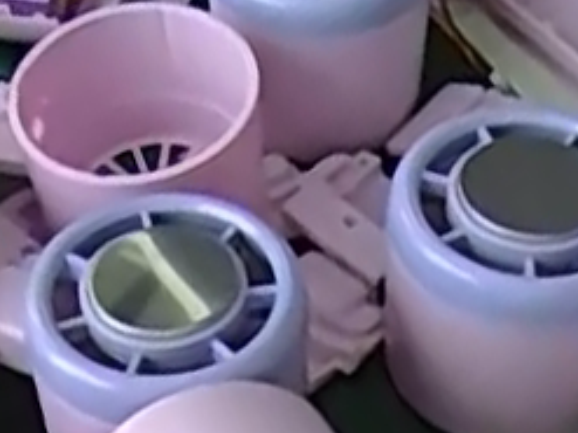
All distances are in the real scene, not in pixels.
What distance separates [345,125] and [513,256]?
3.82 inches

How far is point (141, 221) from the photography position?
291mm

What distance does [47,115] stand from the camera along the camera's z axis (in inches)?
13.26

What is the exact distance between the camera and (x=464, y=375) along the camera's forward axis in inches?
11.87

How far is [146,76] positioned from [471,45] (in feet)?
0.37

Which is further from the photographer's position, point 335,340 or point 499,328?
point 335,340

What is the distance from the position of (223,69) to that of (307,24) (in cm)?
2.7

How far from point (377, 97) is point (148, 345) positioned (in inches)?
4.99

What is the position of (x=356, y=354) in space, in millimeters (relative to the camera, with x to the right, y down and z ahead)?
(15, 31, 327)

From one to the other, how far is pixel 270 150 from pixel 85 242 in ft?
0.29

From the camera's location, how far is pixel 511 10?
403 mm

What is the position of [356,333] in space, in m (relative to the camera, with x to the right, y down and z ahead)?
(0.015, 0.027, 0.329)

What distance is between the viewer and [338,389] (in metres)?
0.33

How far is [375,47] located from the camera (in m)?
0.35

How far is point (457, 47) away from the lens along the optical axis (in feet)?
1.33

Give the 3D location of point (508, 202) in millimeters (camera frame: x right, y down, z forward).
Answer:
(45, -3, 298)

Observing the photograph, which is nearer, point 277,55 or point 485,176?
point 485,176

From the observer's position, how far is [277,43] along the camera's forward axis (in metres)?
0.34

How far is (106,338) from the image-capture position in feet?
0.88
